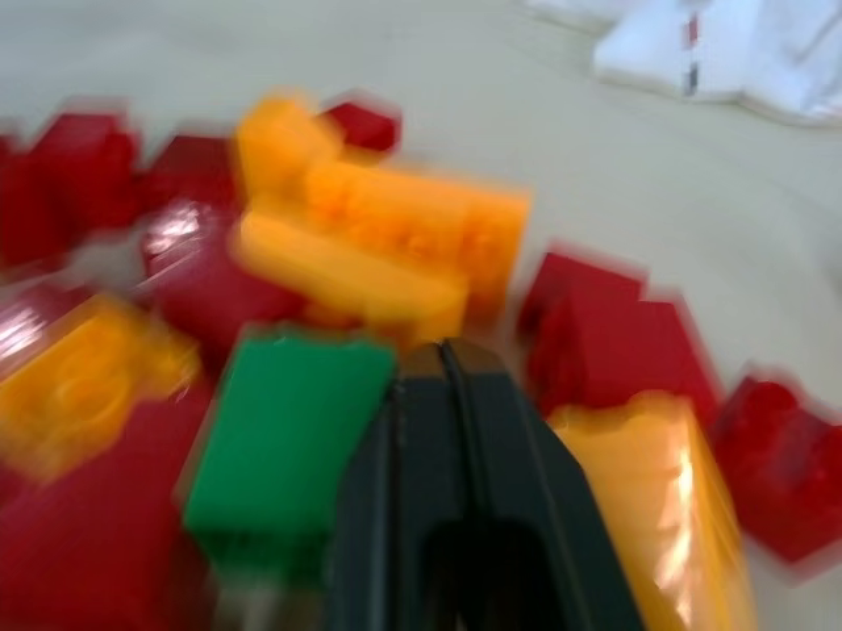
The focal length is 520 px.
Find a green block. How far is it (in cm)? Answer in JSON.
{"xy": [299, 397], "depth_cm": 8.8}
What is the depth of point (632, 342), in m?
0.118
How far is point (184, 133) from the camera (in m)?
0.182
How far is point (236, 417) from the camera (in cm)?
8.5
